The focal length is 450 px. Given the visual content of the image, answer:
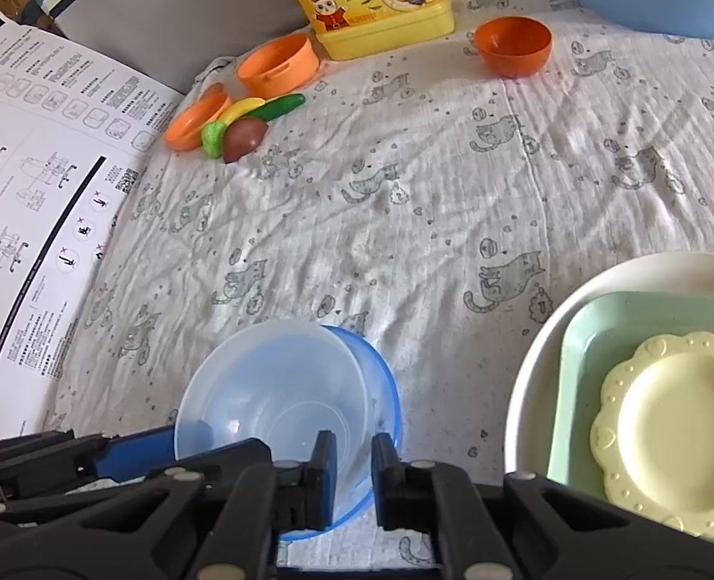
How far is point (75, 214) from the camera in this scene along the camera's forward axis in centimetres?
51.0

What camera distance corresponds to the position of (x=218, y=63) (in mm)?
602

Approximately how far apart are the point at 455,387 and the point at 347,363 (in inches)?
3.48

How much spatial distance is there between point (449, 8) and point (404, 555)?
1.575 ft

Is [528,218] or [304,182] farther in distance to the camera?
[304,182]

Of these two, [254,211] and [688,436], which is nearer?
[688,436]

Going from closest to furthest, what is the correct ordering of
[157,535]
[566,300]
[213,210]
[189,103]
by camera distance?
[157,535], [566,300], [213,210], [189,103]

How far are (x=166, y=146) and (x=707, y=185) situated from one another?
0.566 meters

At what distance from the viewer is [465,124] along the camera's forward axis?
1.092 feet

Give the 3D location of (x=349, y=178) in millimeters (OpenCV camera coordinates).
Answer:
(-6, -86, 345)

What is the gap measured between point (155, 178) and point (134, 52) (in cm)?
34.7

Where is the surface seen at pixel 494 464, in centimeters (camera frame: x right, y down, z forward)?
(6.5, 8.1, 19.7)

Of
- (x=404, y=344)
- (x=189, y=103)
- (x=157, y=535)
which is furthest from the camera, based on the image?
(x=189, y=103)

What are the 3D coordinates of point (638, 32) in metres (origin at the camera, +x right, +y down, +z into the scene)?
(0.261, -0.249, 0.316)

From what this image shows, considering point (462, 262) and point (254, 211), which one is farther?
point (254, 211)

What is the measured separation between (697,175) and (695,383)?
0.485ft

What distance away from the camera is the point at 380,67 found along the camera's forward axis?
1.369 ft

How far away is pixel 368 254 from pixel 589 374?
0.158 metres

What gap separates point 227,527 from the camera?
0.065 metres

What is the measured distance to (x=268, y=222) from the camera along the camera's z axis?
13.93 inches

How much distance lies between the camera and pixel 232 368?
18.2 cm

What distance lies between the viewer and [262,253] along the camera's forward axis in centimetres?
33.9

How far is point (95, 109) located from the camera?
23.12 inches
